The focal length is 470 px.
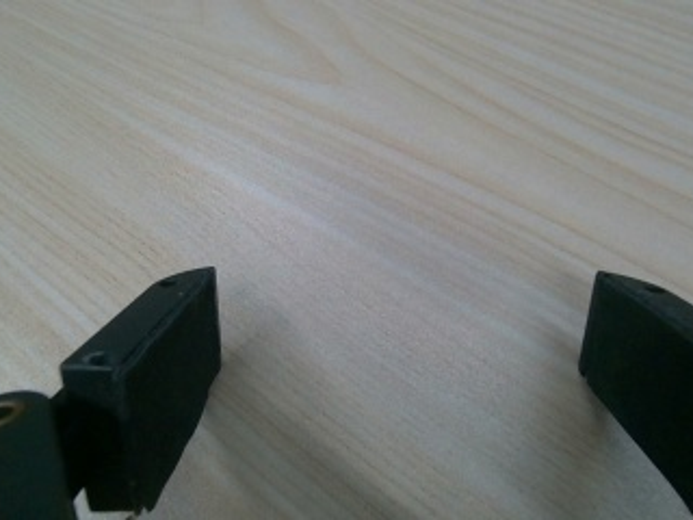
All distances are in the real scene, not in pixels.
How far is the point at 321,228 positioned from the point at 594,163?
78 millimetres

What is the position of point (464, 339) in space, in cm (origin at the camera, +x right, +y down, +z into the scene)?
(2.7, 1.8, 10.5)

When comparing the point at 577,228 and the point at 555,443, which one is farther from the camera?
the point at 577,228

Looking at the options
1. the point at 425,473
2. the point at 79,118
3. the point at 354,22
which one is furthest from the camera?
the point at 354,22

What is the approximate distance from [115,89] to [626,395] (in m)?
0.156

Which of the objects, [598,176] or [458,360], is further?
[598,176]

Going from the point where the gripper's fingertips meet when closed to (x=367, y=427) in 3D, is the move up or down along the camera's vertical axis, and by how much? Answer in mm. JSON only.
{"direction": "down", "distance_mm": 28}

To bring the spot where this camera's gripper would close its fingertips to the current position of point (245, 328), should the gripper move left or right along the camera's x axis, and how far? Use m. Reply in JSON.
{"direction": "left", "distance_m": 0.034}

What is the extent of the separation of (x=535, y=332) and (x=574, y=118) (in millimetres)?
71

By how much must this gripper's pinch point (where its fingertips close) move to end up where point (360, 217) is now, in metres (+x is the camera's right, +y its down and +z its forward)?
(-0.007, -0.017, 0.010)

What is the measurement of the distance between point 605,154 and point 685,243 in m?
0.032

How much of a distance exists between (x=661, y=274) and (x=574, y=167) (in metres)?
0.036

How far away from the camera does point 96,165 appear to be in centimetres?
13.1

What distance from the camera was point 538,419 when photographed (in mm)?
96

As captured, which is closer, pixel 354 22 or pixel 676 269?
pixel 676 269

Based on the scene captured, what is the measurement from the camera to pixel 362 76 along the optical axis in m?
0.148

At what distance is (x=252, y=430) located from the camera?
97mm

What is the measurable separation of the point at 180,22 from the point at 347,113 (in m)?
0.072

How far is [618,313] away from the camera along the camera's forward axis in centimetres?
7.8

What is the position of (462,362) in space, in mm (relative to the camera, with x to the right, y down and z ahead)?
(25, 23, 103)

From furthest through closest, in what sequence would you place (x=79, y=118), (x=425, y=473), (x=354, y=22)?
1. (x=354, y=22)
2. (x=79, y=118)
3. (x=425, y=473)

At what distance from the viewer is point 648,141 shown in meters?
0.132

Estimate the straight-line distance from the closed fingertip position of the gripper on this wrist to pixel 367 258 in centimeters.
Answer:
0.9

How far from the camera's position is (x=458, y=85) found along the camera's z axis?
0.145m

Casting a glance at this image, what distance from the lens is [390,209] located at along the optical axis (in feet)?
0.403

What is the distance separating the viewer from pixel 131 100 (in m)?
0.143

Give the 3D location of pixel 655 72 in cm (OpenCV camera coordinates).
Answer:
(9.8, -5.9, 14.6)
